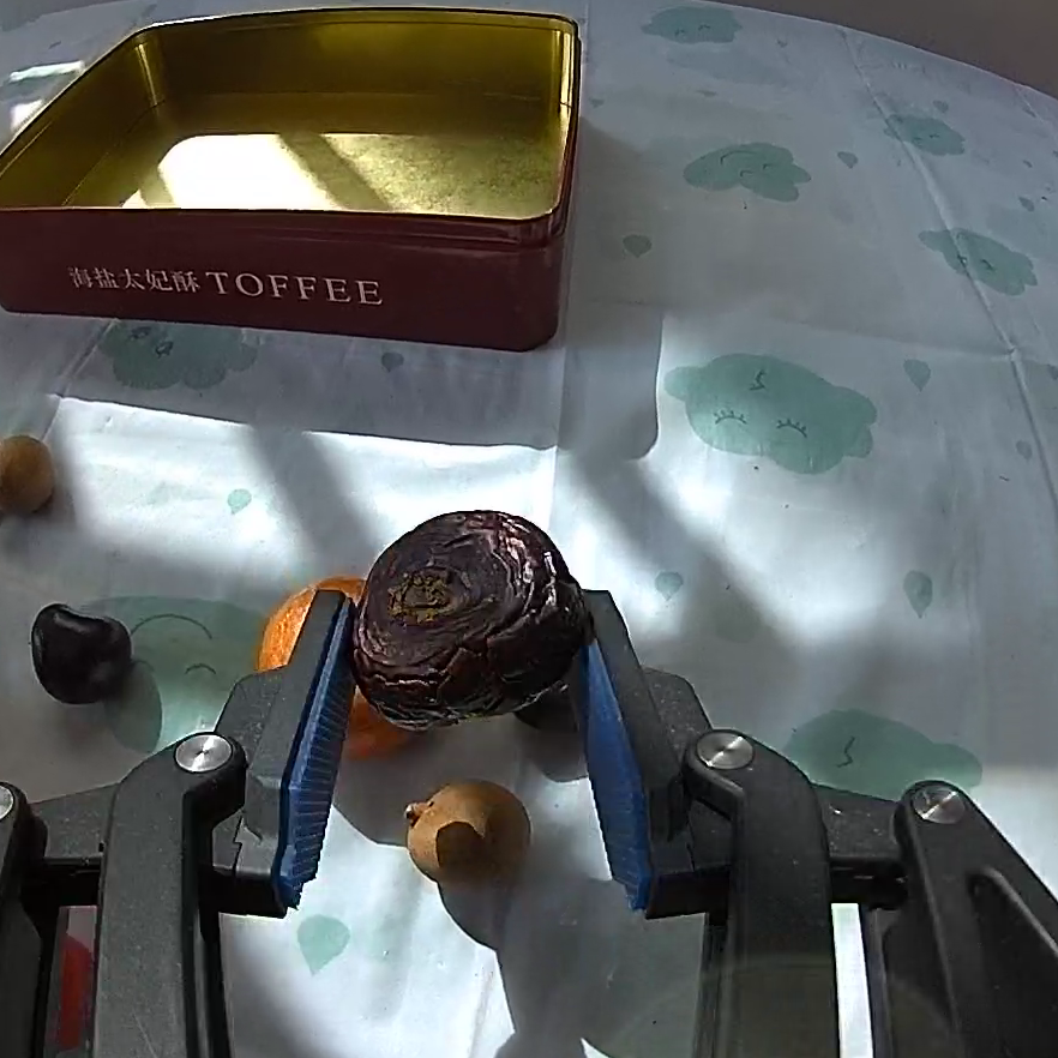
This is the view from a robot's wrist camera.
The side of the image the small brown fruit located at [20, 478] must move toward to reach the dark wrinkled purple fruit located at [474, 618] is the right.
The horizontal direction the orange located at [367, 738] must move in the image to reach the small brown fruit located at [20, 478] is left.
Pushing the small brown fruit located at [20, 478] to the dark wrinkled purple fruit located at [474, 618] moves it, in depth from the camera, closer
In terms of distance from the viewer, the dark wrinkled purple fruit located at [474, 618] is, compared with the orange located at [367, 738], closer.
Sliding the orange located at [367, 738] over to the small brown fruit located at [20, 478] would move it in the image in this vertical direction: up.
